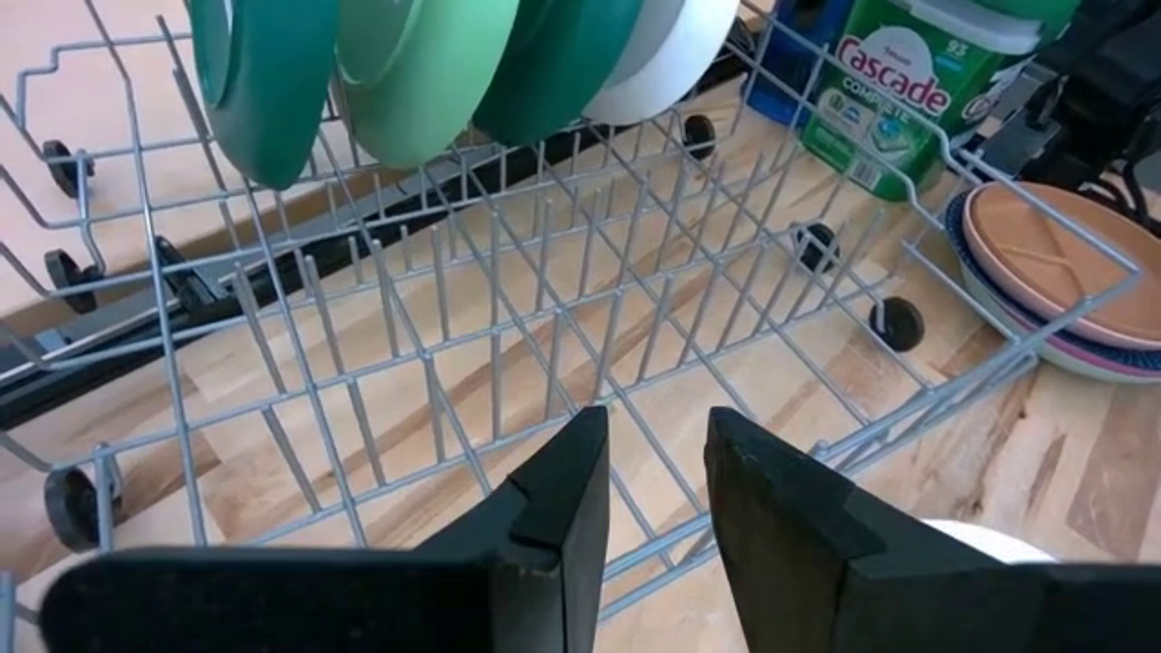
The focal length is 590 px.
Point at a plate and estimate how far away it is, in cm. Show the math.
Position in the image: (409, 111)
Opposite edges: (403, 37), (477, 110)
Apparent size = √((477 − 403)² + (110 − 37)²) = 104 px
Physical size ≈ 6.3 cm
Depth = focal length × physical size ÷ apparent size = 590 × 6.3 ÷ 104 = 35.7 cm
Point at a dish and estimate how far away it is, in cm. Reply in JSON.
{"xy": [682, 26], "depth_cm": 42.7}
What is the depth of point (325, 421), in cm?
36.6
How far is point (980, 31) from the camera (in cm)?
47.7
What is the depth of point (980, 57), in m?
0.487
